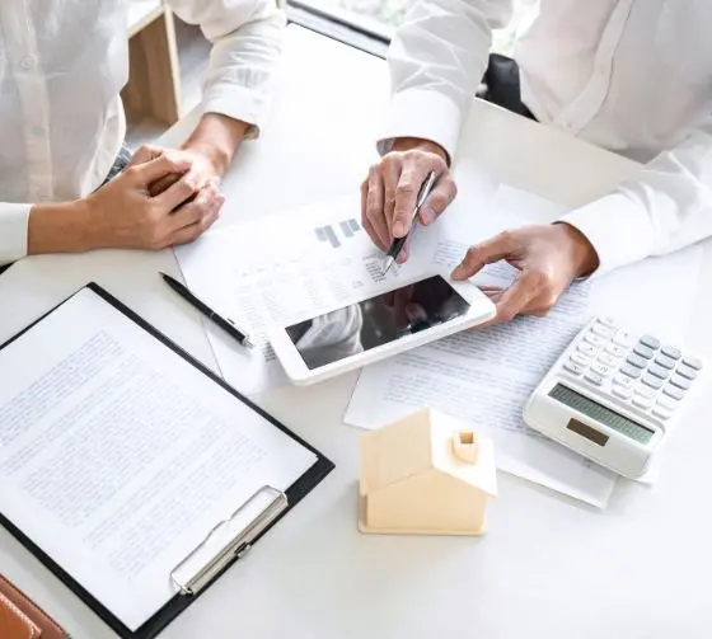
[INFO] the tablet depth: 1032mm
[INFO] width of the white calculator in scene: 131mm
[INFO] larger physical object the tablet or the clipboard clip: The tablet
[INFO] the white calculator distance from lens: 987mm
